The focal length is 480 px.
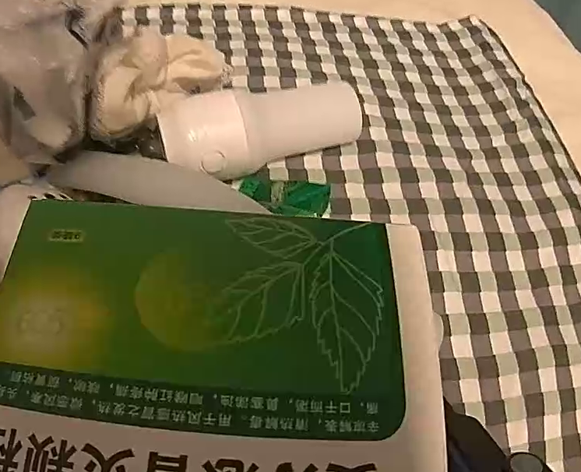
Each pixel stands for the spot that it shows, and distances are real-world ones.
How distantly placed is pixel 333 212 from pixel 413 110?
9.8 cm

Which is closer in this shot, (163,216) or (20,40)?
(163,216)

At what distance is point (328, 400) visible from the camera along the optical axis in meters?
0.09

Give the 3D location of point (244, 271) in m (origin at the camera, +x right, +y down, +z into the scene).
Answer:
(-0.009, 0.007, 0.097)

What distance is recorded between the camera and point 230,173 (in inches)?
8.75

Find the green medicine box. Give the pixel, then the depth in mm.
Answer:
(203,392), 82 mm

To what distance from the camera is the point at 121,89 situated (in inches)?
7.72

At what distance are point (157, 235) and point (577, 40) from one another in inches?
70.11

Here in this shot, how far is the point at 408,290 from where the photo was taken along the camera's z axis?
3.96 inches

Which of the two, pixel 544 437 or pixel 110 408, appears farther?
pixel 544 437

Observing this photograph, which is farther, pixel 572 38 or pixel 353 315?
pixel 572 38

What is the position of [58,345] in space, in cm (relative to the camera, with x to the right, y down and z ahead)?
(-4.3, 2.1, 8.2)

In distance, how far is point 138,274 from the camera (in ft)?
0.31

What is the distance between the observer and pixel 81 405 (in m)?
0.08

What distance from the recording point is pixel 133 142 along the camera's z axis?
0.683 ft

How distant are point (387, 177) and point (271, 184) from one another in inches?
2.38

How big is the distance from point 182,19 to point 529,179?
0.25 meters

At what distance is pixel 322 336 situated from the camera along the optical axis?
0.09m
